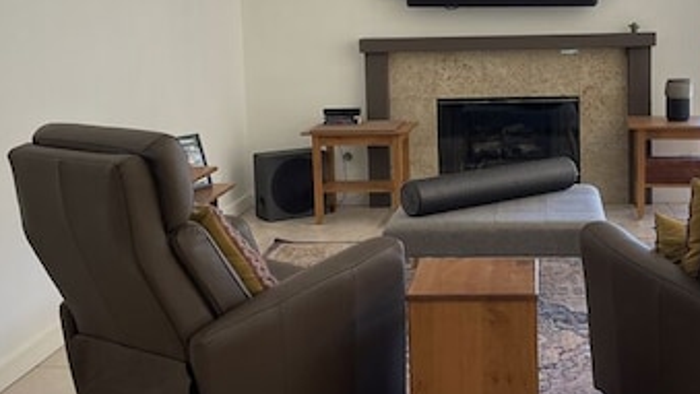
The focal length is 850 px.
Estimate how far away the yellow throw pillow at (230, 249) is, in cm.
229.7
